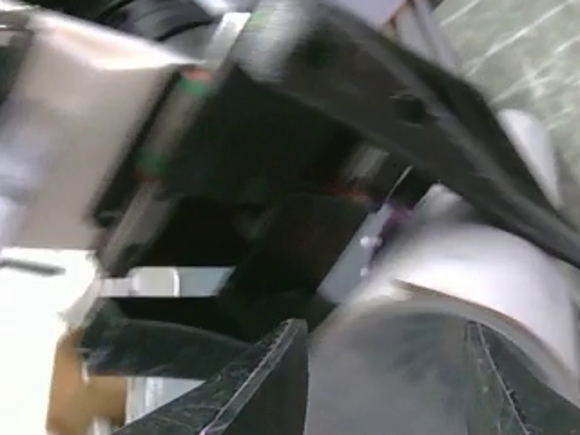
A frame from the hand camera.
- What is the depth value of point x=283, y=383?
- About 12.4 centimetres
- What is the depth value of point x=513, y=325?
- About 13.8 centimetres
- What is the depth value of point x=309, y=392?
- About 15.8 centimetres
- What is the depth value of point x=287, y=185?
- About 21.7 centimetres
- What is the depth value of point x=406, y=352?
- About 15.6 centimetres
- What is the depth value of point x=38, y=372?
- About 276.0 centimetres
